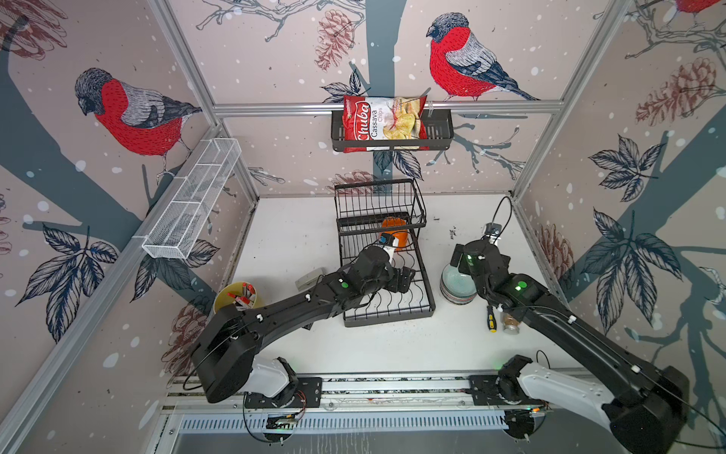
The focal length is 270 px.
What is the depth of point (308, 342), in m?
0.859
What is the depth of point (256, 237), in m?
1.107
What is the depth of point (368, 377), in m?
0.782
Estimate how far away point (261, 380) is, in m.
0.549
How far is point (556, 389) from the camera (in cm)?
55.1
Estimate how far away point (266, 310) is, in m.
0.481
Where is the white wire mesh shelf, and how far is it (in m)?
(212, 160), 0.910 m
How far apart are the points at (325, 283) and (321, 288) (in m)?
0.020
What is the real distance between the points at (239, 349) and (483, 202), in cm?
108.1
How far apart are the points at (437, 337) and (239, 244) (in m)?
0.843
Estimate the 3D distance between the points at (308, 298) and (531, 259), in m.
0.876
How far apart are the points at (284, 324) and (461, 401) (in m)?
0.562
